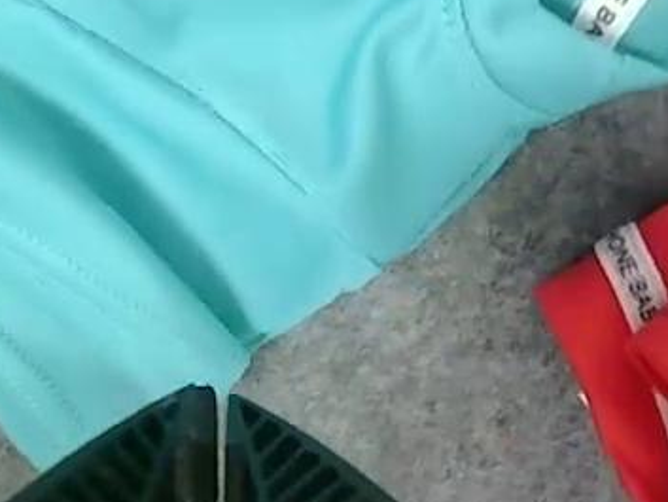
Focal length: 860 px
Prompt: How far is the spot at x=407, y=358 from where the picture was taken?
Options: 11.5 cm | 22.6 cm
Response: 22.6 cm

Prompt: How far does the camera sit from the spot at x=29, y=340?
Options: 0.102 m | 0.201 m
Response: 0.201 m

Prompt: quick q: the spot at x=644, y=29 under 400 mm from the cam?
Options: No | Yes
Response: Yes

